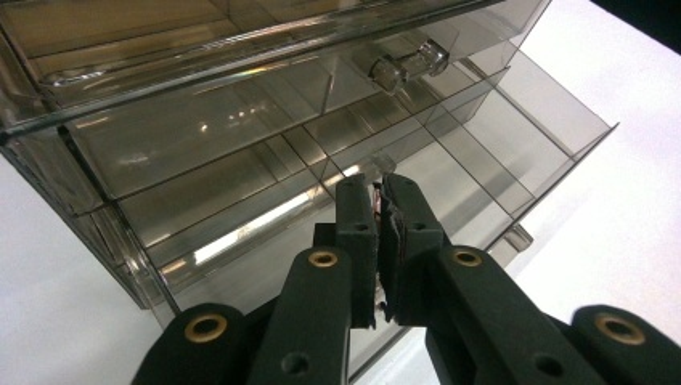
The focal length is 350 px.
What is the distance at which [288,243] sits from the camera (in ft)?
0.578

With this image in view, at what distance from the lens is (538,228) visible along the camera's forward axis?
8.56 inches

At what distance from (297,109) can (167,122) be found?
0.042 m

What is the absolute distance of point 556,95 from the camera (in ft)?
0.641

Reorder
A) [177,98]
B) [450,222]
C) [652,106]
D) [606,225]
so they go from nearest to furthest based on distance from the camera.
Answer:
1. [177,98]
2. [450,222]
3. [606,225]
4. [652,106]

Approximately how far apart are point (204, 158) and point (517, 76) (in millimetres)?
190

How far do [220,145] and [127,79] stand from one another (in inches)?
1.27

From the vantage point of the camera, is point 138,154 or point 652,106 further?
point 652,106

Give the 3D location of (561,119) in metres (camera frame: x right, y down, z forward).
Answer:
(0.126, -0.042, 0.198)

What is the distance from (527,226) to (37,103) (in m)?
0.233

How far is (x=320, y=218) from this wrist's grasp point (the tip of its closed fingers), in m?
0.076

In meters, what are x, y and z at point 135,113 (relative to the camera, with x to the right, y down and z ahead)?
(-0.045, -0.017, 0.075)

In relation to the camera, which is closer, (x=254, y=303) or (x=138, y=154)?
(x=138, y=154)

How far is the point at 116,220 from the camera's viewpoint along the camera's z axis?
9.5 cm

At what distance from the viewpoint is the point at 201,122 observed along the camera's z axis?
91 millimetres

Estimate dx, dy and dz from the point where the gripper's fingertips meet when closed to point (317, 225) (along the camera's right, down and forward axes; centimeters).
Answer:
(-1.6, 0.2, -1.7)

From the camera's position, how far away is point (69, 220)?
83mm

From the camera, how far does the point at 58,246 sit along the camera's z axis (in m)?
0.152

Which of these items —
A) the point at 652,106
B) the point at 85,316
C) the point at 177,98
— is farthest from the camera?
the point at 652,106

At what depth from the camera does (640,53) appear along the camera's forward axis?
39.5cm

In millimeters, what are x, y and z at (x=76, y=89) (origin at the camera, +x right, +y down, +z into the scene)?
(-53, -21, 69)

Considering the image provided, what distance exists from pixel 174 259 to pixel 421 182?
0.144 meters

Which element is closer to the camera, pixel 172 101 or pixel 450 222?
pixel 172 101

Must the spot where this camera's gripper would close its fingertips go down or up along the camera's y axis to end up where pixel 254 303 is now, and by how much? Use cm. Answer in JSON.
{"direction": "down", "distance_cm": 4.3}

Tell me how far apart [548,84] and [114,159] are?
213 mm

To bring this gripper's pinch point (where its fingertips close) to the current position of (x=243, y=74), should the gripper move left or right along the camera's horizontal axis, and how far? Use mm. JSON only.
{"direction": "left", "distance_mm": 33}

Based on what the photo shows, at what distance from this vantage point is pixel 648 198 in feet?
0.840
